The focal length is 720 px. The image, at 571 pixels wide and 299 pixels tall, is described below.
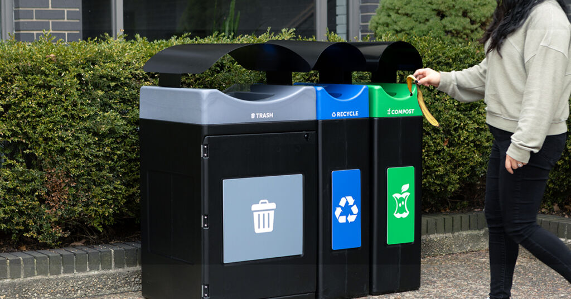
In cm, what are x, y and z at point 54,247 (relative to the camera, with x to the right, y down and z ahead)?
(-143, 61, 449)

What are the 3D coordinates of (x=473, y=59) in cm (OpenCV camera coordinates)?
(141, -67, 544)

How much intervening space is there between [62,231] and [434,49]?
2895 millimetres

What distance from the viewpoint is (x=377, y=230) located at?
14.1 ft

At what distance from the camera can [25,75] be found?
4.16 meters

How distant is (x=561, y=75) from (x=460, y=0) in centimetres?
339

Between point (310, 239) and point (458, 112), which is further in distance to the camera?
point (458, 112)

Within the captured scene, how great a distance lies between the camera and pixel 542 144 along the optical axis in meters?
3.35

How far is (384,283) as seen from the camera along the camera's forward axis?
4348 mm

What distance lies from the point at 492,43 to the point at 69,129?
2418 millimetres

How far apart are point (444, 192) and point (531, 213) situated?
6.80ft

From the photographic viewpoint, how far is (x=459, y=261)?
525 centimetres

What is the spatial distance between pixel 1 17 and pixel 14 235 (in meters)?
2.68

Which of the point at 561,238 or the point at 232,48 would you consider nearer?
the point at 232,48

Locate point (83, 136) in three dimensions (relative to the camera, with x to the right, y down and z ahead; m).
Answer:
(-1.19, -0.08, 4.27)

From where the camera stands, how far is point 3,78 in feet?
13.5

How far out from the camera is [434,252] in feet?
17.6

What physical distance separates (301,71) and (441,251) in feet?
6.29

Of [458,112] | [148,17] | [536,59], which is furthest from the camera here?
[148,17]

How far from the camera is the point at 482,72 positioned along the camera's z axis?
150 inches

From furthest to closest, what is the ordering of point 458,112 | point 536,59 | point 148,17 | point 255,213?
1. point 148,17
2. point 458,112
3. point 255,213
4. point 536,59

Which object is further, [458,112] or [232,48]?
[458,112]

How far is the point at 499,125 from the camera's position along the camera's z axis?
3.48 meters
